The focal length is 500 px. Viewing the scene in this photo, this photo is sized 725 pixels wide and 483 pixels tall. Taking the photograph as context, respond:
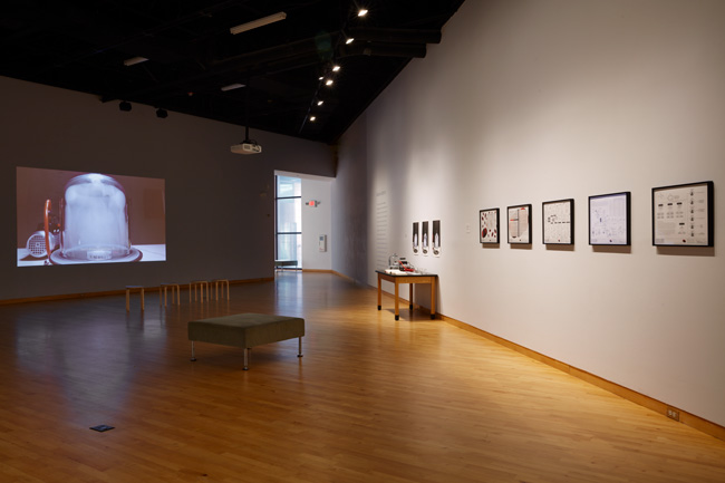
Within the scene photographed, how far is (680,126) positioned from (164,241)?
1269cm

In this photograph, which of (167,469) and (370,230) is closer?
(167,469)

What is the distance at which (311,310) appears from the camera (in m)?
9.76

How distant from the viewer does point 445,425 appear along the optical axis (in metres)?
3.74

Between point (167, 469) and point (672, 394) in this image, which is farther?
point (672, 394)

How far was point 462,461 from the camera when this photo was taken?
123 inches

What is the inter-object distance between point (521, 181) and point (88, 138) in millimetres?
10626

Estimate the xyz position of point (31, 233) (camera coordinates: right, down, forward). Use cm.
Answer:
(-737, -17, 1118)

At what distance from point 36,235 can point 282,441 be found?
34.2ft

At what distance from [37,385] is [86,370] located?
56 centimetres

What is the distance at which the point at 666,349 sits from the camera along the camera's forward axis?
3.87 m

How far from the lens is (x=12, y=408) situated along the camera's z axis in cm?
414

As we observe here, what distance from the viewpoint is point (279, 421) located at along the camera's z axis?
3850 millimetres

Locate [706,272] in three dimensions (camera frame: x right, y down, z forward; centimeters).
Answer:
(242, 22, 353)

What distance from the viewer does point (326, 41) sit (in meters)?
8.91

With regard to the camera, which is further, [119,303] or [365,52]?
[119,303]

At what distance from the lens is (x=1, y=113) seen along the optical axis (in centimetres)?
1067

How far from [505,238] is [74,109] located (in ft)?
35.0

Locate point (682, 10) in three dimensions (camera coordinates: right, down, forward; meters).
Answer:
(2.36, -1.71, 3.71)

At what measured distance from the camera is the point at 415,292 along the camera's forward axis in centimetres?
1013

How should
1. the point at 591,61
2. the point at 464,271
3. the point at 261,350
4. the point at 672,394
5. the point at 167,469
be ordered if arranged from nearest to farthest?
the point at 167,469, the point at 672,394, the point at 591,61, the point at 261,350, the point at 464,271

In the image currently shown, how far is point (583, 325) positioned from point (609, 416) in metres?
1.14

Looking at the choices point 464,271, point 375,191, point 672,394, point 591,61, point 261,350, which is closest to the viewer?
point 672,394
